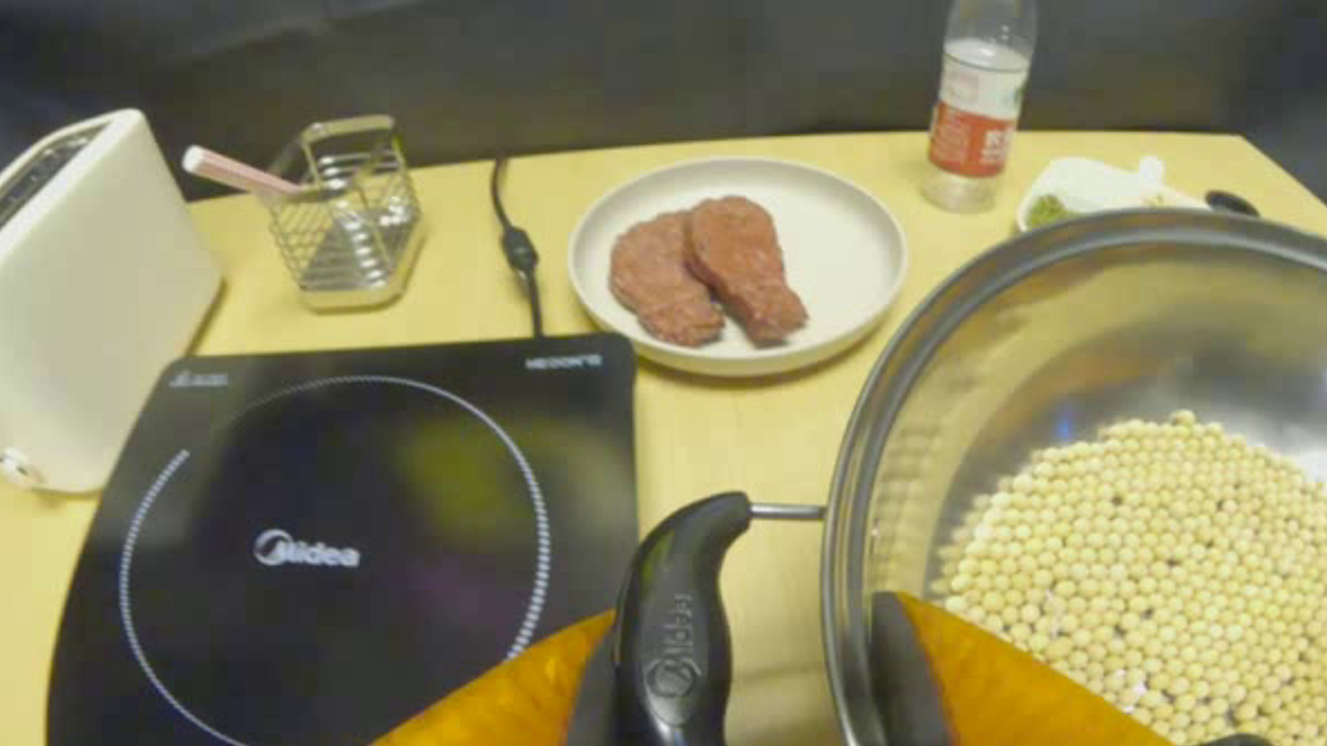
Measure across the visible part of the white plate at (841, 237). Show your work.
Actual span ~ 20.7 cm
Edge pixels: (570, 265), (903, 265)
Span in pixels = 903 - 570 = 333 px
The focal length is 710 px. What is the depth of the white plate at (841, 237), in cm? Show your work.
Distance = focal length * actual span / span in pixels = 710 * 20.7 / 333 = 44.1 cm
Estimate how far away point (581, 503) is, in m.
0.26
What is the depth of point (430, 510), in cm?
25.0
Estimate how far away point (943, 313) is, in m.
0.19
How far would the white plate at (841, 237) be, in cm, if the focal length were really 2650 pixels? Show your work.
Distance = focal length * actual span / span in pixels = 2650 * 20.7 / 333 = 164.7 cm
